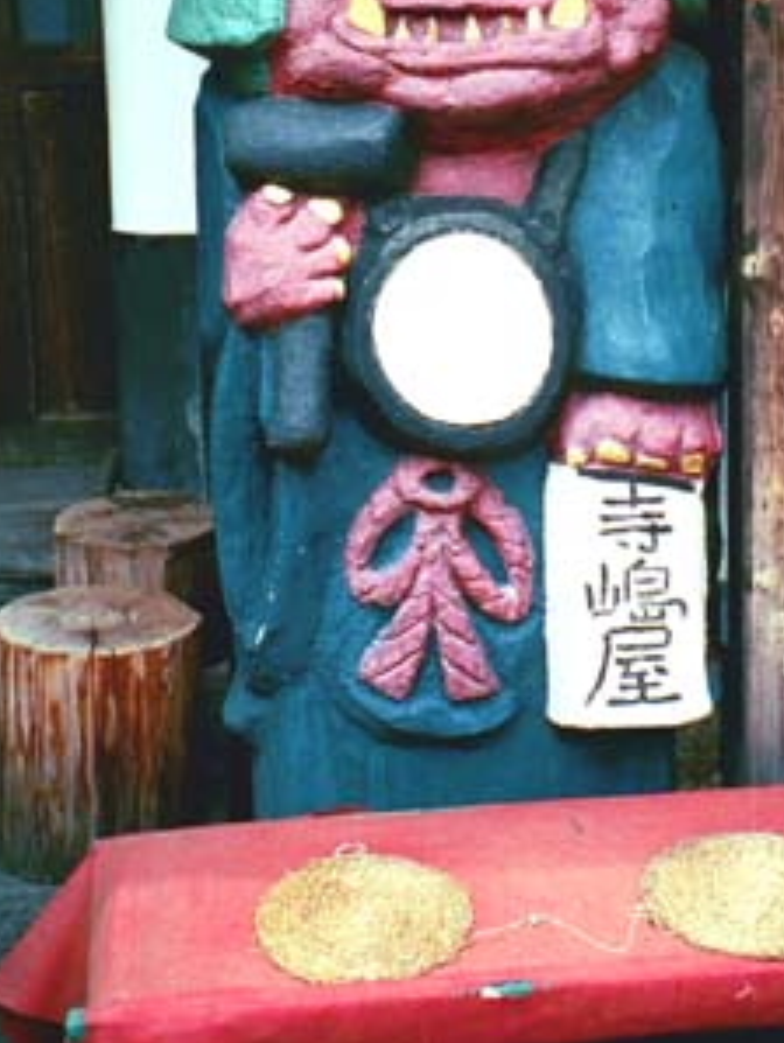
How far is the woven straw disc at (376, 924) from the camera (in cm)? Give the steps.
Endpoints: (253, 921), (473, 909)
Physical size ≈ 31.2 cm
Size in pixels = √((473 - 253)² + (921 - 909)²) = 220 px
Focal length ≈ 1660 px
Depth = focal length · physical size / size in pixels = 1660 · 31.2 / 220 = 235.4 cm
